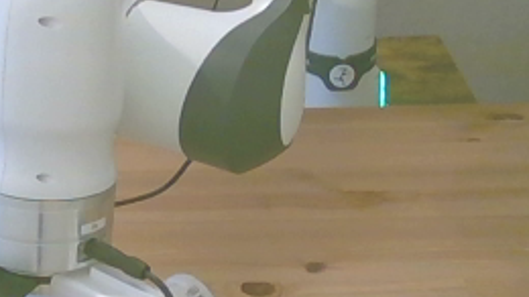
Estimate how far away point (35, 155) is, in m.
0.435
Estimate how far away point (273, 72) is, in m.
0.470
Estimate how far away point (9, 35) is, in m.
0.412
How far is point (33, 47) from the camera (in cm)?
41.1
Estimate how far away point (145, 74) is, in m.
0.483
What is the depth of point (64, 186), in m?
0.443
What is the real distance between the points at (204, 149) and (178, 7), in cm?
9.6
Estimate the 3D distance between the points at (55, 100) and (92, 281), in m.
0.109
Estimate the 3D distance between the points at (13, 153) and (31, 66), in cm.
5.3
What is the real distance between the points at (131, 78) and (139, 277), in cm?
12.4
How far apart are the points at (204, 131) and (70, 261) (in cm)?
11.1
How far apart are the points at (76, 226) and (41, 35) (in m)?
0.113
